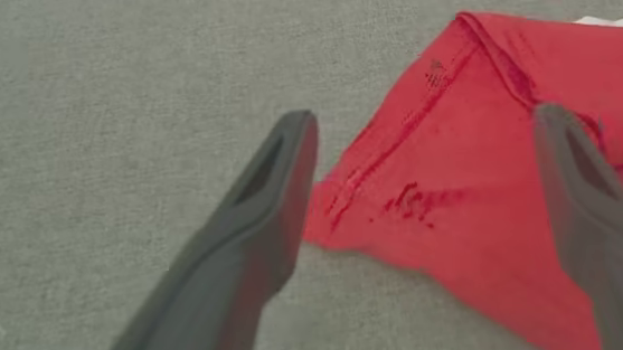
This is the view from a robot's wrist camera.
distant one of pixel [62, 18], pixel [389, 92]	Pixel [62, 18]
distant one of pixel [572, 67], pixel [81, 149]	Pixel [81, 149]
distant one of pixel [21, 210], pixel [320, 283]	Pixel [21, 210]
depth of pixel [22, 81]	294 mm
distance from pixel [320, 283] to pixel [22, 81]	186 mm
Distance (pixel [21, 210], pixel [389, 92])	148 mm
